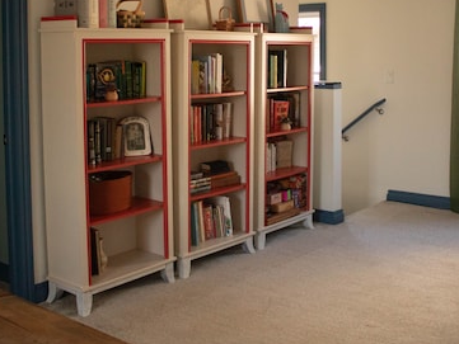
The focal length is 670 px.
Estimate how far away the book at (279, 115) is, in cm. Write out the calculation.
Edges: (279, 99), (279, 131)
True size ≈ 23.6 cm
Size in pixels = 131 - 99 = 32 px
Depth = focal length · true size / size in pixels = 670 · 23.6 / 32 = 494.1 cm
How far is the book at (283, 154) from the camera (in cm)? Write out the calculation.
Edges: (284, 140), (285, 167)
True size ≈ 20.7 cm
Size in pixels = √((285 - 284)² + (167 - 140)²) = 27 px
Depth = focal length · true size / size in pixels = 670 · 20.7 / 27 = 513.7 cm
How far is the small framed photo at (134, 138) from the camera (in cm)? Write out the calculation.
Edges: (136, 116), (136, 157)
True size ≈ 23.8 cm
Size in pixels = 157 - 116 = 41 px
Depth = focal length · true size / size in pixels = 670 · 23.8 / 41 = 388.9 cm
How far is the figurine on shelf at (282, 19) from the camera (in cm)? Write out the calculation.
Edges: (280, 3), (280, 33)
True size ≈ 22.1 cm
Size in pixels = 33 - 3 = 30 px
Depth = focal length · true size / size in pixels = 670 · 22.1 / 30 = 493.6 cm
